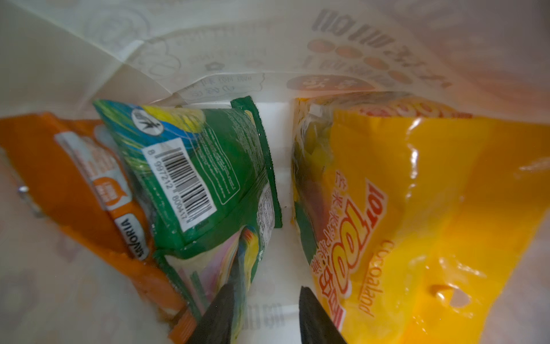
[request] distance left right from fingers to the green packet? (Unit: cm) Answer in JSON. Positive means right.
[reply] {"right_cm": -3.3}
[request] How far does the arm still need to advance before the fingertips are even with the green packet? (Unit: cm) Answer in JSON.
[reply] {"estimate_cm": 3.2}
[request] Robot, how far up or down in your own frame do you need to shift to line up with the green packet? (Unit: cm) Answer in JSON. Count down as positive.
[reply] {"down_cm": -5.5}
